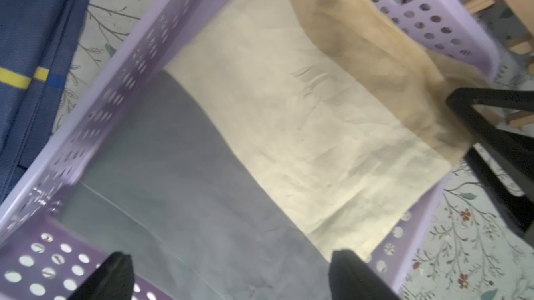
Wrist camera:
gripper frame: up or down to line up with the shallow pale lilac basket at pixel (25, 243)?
down

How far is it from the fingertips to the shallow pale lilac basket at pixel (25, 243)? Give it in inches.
6.2

